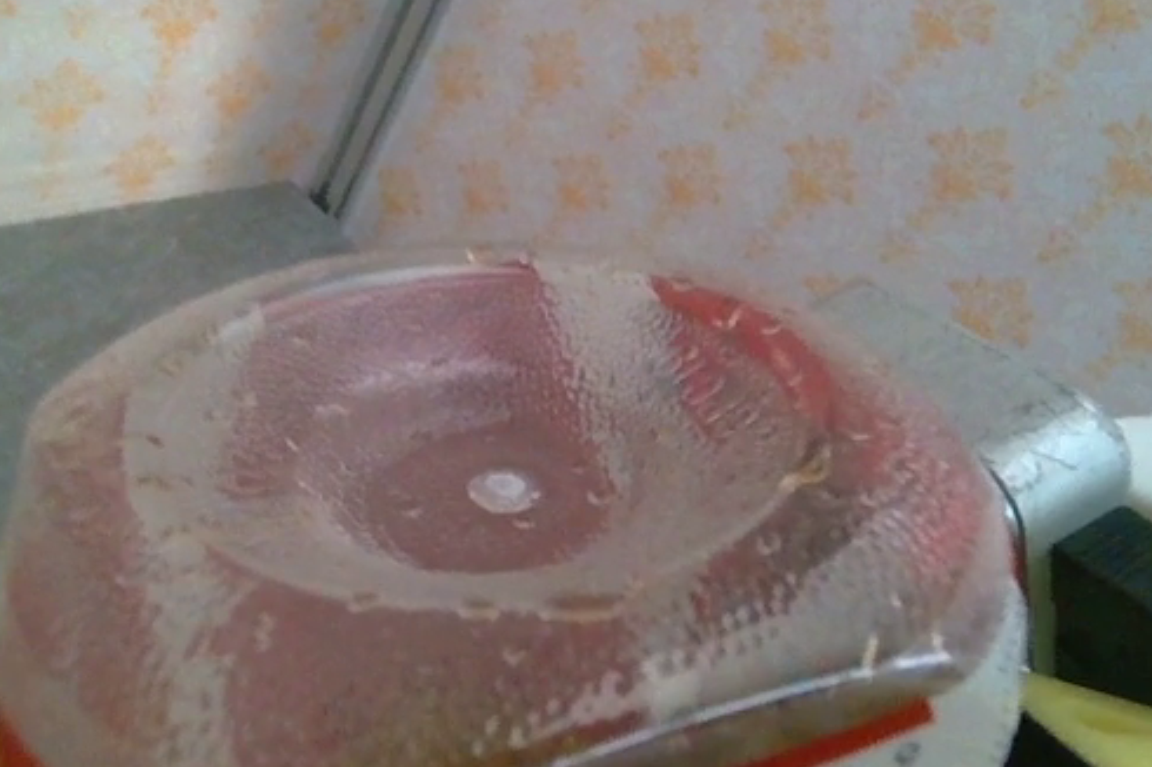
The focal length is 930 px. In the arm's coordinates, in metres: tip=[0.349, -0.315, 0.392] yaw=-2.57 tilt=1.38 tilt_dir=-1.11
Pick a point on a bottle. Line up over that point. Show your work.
Bottle: pixel (506, 518)
Going straight down, the gripper lands at: (529, 721)
Offset right in the image ~ -0.017 m
Offset up in the image ~ -0.002 m
Image right, in the arm's axes = (cos(yaw), sin(yaw)) = (cos(-2.57), sin(-2.57)) = (-0.841, -0.541)
Image up, in the arm's axes = (-sin(yaw), cos(yaw)) = (0.541, -0.841)
Move = offset right * image right + offset up * image up = -0.017 * (-0.841, -0.541) + (-0.002) * (0.541, -0.841) = (0.013, 0.011) m
New position = tip + move = (0.349, -0.315) + (0.013, 0.011) = (0.362, -0.304) m
Length of the move = sqrt(0.013**2 + 0.011**2) = 0.017 m
Lined up to begin with (within 0.02 m)? 0.017 < 0.02, so yes
